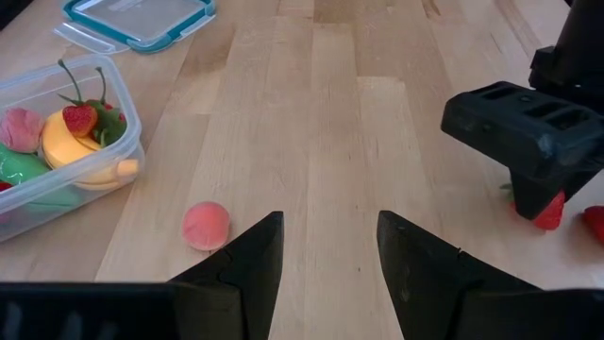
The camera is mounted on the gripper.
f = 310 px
1. Relative to the TCP, is the small pink ball at (206, 221) off to the right?
No.
2. Left/right offset of the yellow banana at (66, 149) with respect to the end effector? Reply in plain English.
186 mm left, more or less.
3. Going 200 mm along the direction the fingers point: short of the small pink ball at (206, 221) still?
No.
4. Measured only along the gripper's pointing direction, how far away from the fingertips is the tupperware at (53, 194)? Reply in plain English.
91 mm along the approach axis.
5. how far is the tupperware at (53, 194) off the gripper centerline, left or right? Reply in plain English.
From here, 181 mm left.
